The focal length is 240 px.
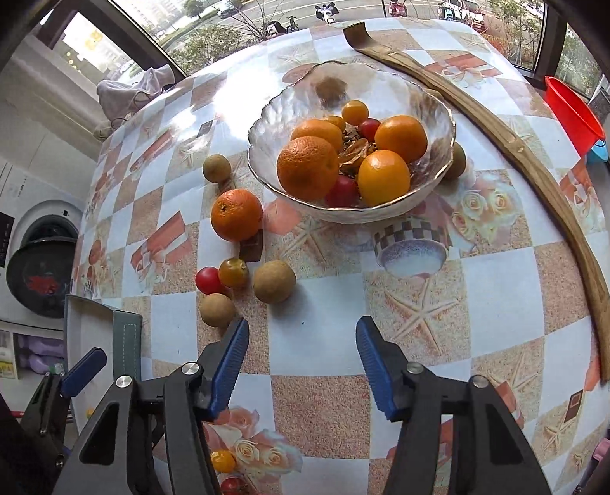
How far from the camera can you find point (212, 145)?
22.8cm

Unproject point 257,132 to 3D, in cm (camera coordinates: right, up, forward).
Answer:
(-3.1, 7.7, 14.4)

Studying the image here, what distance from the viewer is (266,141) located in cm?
14.8

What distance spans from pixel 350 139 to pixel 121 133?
1.627 feet

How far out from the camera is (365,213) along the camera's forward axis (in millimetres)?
112

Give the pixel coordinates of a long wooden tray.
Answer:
[540,168]

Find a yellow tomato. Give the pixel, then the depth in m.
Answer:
[234,273], 0.155 m

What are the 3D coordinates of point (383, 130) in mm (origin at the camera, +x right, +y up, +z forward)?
(50, 75, 133)

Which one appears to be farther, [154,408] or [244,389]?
[244,389]

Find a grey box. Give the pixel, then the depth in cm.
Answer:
[127, 338], 17.1 cm

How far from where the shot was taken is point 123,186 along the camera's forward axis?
0.923ft

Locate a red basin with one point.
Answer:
(571, 110)

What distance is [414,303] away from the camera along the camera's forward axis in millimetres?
130

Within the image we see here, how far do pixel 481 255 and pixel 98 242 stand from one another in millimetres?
462

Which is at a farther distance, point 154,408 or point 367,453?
point 367,453

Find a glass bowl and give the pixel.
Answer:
[435,114]

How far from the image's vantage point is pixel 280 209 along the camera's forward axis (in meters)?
0.177

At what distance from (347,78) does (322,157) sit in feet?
0.313

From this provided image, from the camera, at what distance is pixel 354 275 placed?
14.7cm

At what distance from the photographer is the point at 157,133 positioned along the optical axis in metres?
0.291

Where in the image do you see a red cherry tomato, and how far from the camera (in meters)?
(208, 280), 0.160 meters

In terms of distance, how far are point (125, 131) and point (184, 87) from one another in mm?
171

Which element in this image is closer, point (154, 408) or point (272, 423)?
point (154, 408)
